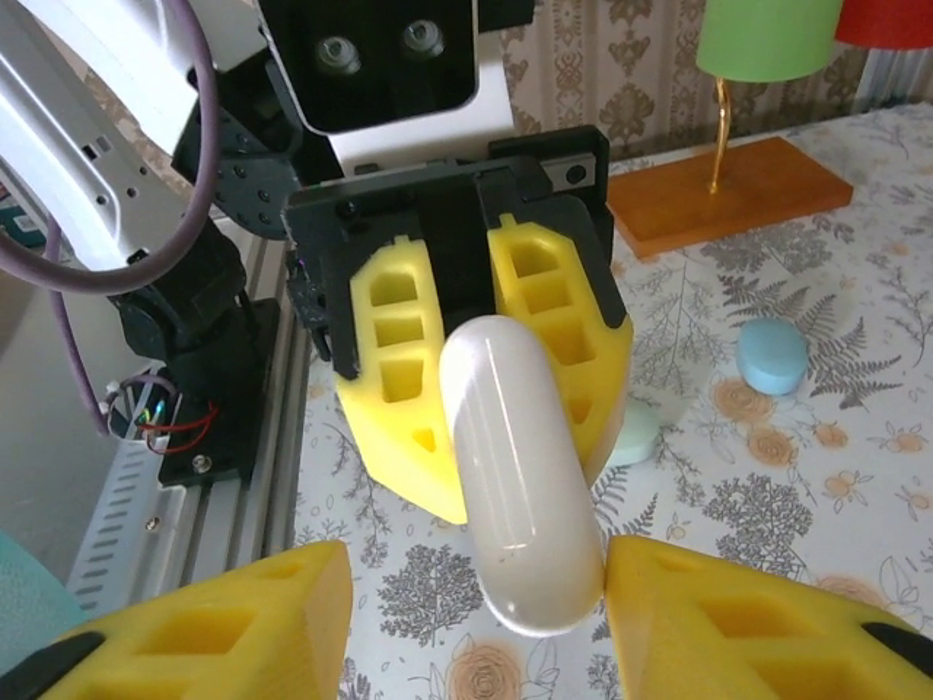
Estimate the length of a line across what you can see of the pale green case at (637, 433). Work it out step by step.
Actual size ≈ 4.6 cm
Edges: (625, 466), (648, 404)
Size in the image = √((648 − 625)² + (466 − 404)²) = 66 px
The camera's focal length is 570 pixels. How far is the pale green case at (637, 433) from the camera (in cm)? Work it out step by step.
Distance = focal length × actual size / size in the image = 570 × 4.6 / 66 = 39.7 cm
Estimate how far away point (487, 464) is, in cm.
9.6
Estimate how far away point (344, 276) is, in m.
0.135
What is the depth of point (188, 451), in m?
0.426
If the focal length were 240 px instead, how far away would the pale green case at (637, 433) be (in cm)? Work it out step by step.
Distance = focal length × actual size / size in the image = 240 × 4.6 / 66 = 16.7 cm
